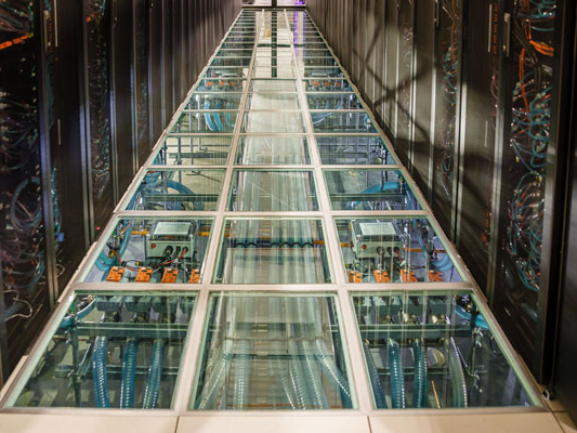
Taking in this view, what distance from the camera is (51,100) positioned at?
3486 mm

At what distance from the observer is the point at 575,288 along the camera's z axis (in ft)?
8.55

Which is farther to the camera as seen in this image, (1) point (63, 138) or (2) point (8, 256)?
(1) point (63, 138)

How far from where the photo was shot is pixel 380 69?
23.7 feet

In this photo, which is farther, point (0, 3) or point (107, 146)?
point (107, 146)

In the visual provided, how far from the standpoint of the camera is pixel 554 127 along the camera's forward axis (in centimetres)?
272

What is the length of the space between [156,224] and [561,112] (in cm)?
306

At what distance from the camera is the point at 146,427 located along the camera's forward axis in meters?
2.63

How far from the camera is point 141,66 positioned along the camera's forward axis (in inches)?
240

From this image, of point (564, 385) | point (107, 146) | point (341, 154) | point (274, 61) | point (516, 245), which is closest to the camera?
point (564, 385)

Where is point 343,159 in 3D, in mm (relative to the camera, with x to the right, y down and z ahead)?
(568, -585, 6025)

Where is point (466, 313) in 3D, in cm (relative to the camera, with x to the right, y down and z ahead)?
(109, 60, 361)

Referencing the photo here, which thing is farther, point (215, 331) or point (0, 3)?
point (215, 331)

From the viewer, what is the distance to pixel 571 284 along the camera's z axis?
2647mm

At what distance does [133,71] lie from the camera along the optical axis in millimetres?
5664

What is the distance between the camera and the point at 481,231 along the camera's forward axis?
148 inches

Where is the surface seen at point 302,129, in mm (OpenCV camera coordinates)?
(169, -1050, 7036)

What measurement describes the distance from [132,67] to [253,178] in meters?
1.60

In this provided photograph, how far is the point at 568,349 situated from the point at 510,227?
837mm

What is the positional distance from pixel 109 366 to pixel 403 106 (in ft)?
13.3

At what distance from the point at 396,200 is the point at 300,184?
0.90 meters

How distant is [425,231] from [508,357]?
1.62m

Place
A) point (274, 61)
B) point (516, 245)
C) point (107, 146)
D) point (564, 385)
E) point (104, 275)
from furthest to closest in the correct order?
point (274, 61), point (107, 146), point (104, 275), point (516, 245), point (564, 385)
